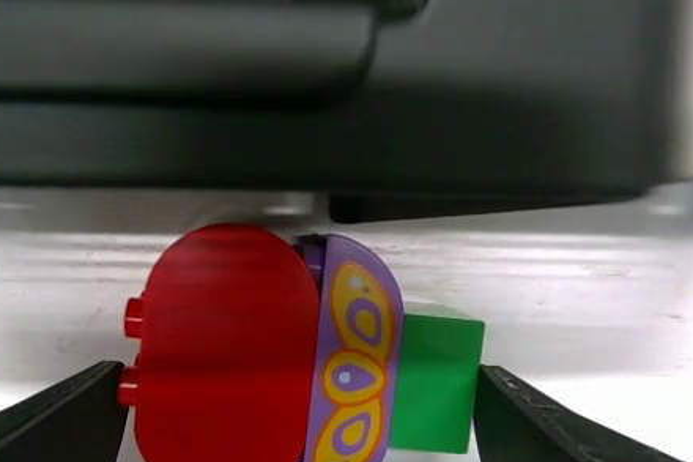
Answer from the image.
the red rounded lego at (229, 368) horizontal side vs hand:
left
